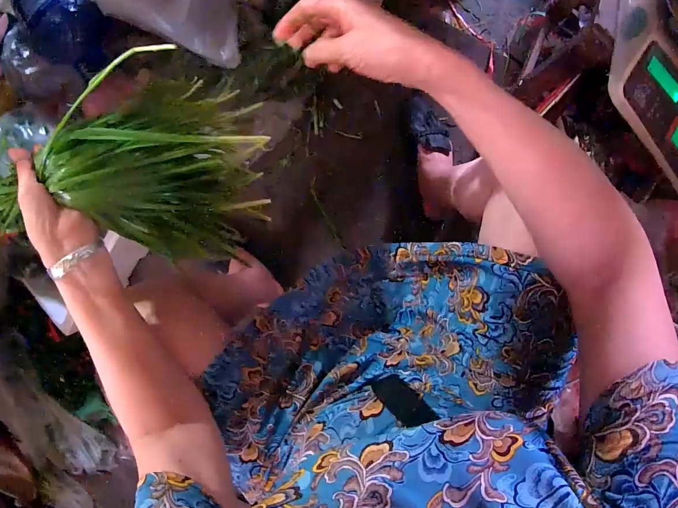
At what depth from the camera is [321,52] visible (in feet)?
0.843

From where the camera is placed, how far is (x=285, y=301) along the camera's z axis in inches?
18.37

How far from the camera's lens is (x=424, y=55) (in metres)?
0.225

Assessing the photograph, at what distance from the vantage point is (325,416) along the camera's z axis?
36.4cm

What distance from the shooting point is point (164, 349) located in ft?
1.092

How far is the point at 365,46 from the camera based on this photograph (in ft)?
0.783

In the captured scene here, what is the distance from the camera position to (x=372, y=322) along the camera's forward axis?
0.488 metres
